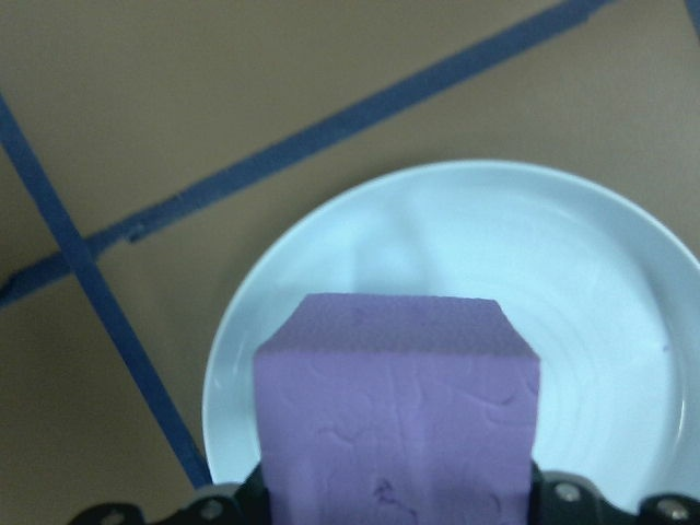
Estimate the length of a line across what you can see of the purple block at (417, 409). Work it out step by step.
Real size: about 6.2 cm
Opposite edges: (256, 409), (537, 409)
Apparent size = 537 - 256 = 281 px
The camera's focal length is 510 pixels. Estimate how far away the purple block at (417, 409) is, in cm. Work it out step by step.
Depth = focal length * real size / apparent size = 510 * 6.2 / 281 = 11.3 cm
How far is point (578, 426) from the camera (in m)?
0.20
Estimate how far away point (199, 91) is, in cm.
18.2
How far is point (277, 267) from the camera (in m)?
0.19
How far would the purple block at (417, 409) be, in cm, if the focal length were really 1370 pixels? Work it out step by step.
Depth = focal length * real size / apparent size = 1370 * 6.2 / 281 = 30.2 cm
